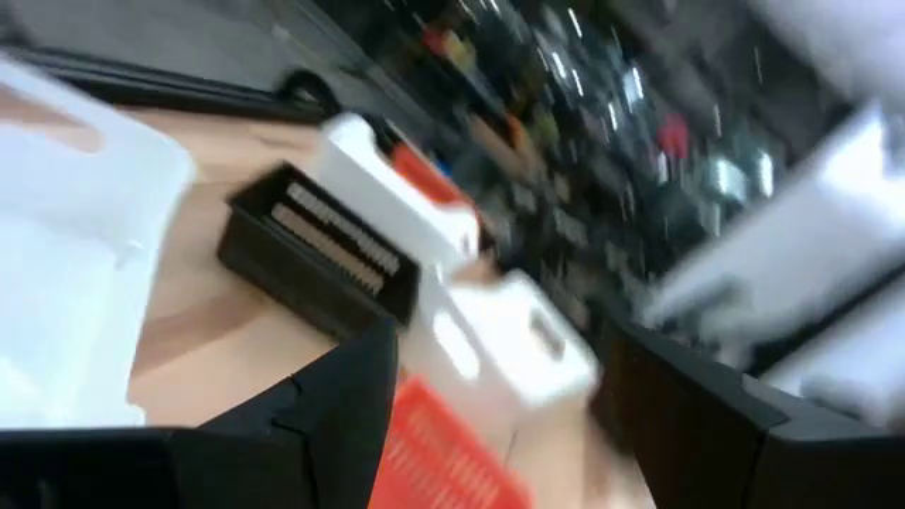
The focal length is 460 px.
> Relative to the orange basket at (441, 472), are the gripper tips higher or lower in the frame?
higher
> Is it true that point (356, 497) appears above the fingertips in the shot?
no
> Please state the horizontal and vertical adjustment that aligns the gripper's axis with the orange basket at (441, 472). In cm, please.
2.0 cm to the left; 17.3 cm down
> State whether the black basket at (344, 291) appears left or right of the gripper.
left
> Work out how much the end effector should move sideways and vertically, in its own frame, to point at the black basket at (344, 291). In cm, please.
9.2 cm to the left; 7.9 cm down
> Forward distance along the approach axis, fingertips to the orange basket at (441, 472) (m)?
0.131 m
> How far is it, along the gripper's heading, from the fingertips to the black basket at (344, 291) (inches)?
8.1 in
